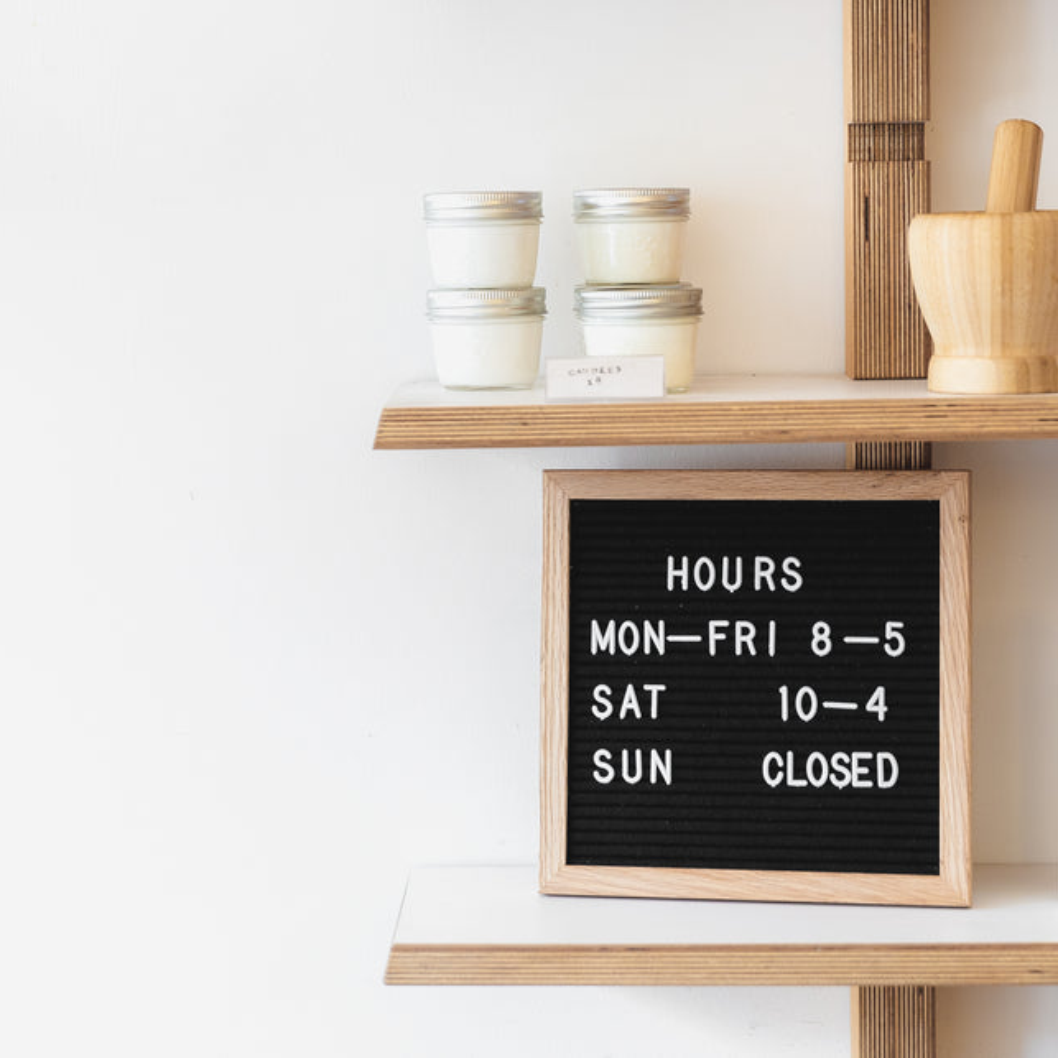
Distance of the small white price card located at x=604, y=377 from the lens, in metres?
Close to 1.358 m.
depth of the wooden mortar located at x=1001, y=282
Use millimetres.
Looks like 1334 mm.
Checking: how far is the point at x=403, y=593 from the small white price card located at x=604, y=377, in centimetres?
It comes to 23.8 cm.
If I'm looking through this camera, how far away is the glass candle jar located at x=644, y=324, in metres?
The depth is 1.399 m.
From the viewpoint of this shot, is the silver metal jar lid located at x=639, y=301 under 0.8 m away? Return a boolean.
False
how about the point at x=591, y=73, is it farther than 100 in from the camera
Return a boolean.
False
